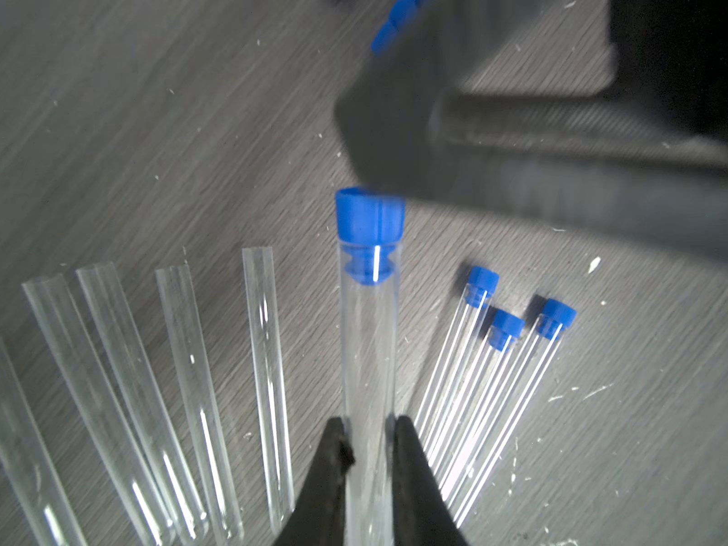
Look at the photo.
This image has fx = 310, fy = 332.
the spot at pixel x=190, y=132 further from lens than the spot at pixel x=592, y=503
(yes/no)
no
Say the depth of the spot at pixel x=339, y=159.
about 17.1 cm
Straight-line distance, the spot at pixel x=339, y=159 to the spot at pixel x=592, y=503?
about 25.2 cm
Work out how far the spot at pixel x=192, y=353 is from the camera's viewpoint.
about 17.0 cm
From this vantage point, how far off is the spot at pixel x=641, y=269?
about 19.1 cm
